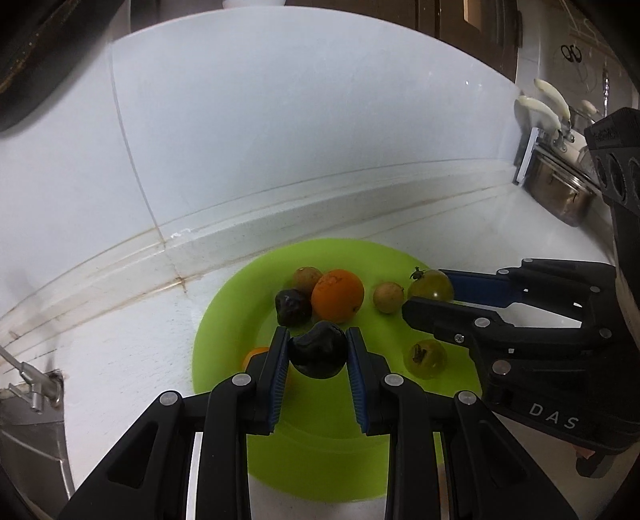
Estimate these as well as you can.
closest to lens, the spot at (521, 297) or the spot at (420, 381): spot at (521, 297)
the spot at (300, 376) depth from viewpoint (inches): 6.4
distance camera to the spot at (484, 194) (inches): 14.8
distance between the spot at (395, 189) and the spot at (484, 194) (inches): 9.5
